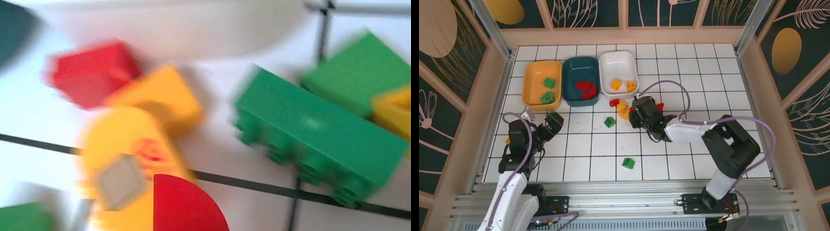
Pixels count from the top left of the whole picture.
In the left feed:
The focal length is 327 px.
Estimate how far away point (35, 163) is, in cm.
18.2
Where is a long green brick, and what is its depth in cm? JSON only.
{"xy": [318, 144], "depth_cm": 11.7}
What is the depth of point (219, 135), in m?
0.161
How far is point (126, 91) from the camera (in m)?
0.160
